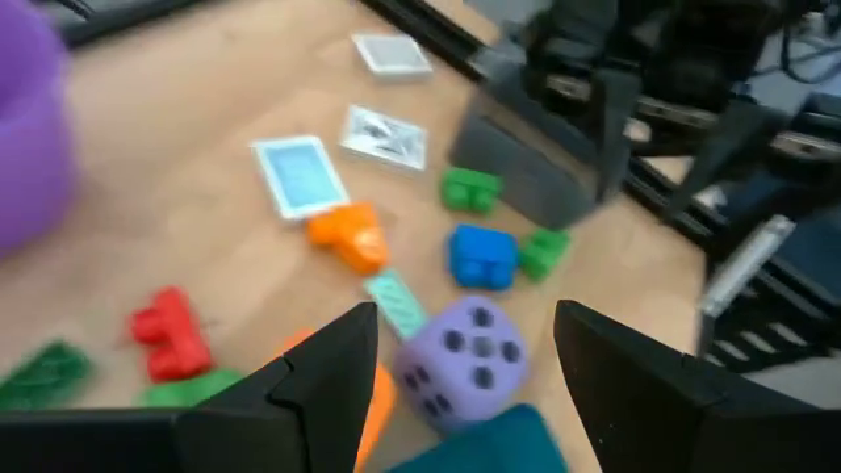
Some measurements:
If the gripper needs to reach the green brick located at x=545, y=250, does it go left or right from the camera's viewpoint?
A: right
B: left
A
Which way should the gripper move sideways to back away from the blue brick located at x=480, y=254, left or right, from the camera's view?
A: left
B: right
A
